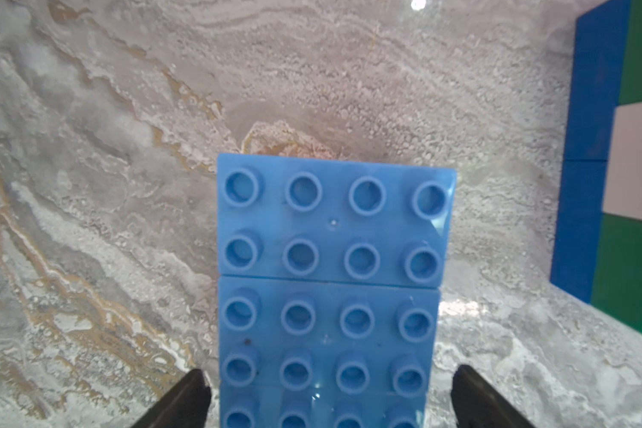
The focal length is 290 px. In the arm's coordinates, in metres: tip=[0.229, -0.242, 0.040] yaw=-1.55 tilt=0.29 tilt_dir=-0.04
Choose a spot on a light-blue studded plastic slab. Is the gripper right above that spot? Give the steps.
Light-blue studded plastic slab: pixel (333, 276)
Spot straight below the gripper: (331, 380)
Error right in the picture ≈ 0.001 m
Error up in the picture ≈ 0.038 m
Picture right, in the arm's axes = (cos(yaw), sin(yaw)) = (cos(-1.55), sin(-1.55)) = (0.021, -1.000)
Picture up, in the arm's axes = (-sin(yaw), cos(yaw)) = (1.000, 0.021)
Move = error right * picture right + error up * picture up = 0.001 * (0.021, -1.000) + 0.038 * (1.000, 0.021) = (0.038, 0.000) m
New position = tip + move = (0.229, -0.242) + (0.038, 0.000) = (0.267, -0.242) m
Length of the move = sqrt(0.038^2 + 0.000^2) = 0.038 m
Lined up (within 0.02 m)? 0.038 >= 0.02, so no
